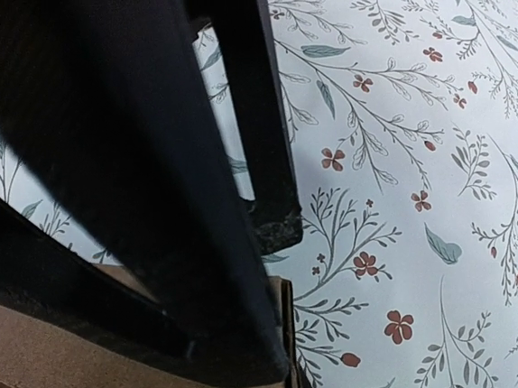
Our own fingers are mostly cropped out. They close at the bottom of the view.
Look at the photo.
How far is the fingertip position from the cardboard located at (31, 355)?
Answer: 7.2cm
